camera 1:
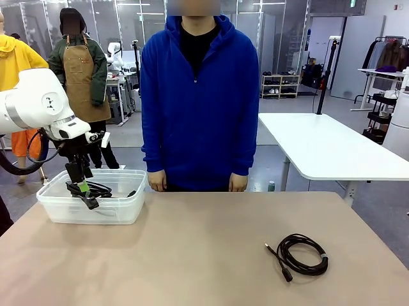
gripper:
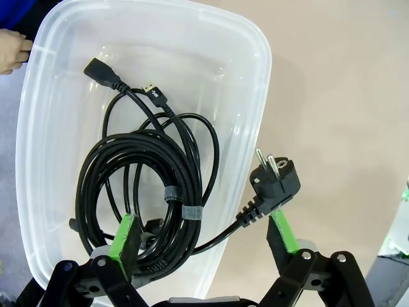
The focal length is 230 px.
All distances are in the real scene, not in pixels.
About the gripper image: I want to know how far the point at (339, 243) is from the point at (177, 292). 28.9 cm
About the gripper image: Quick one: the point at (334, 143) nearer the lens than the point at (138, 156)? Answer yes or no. no
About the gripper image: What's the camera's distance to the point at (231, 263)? 33.4 cm
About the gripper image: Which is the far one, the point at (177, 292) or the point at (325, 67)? the point at (177, 292)
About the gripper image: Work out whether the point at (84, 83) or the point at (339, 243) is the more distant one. the point at (339, 243)
